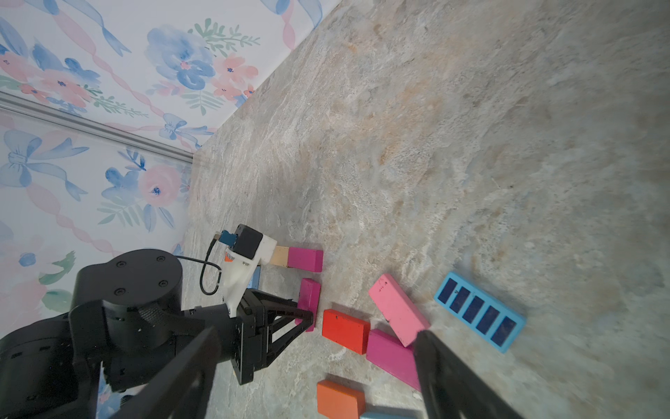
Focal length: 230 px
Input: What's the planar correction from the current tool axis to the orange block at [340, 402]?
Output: The sideways and vertical offset from the gripper's axis to the orange block at [340, 402] is 2.2 centimetres right and 21.4 centimetres down.
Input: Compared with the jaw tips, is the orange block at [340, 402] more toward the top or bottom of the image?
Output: The orange block at [340, 402] is closer to the bottom edge than the jaw tips.
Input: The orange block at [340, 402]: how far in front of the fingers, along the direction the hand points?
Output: The forward offset of the orange block at [340, 402] from the gripper's fingertips along the approach axis is 8.5 centimetres.
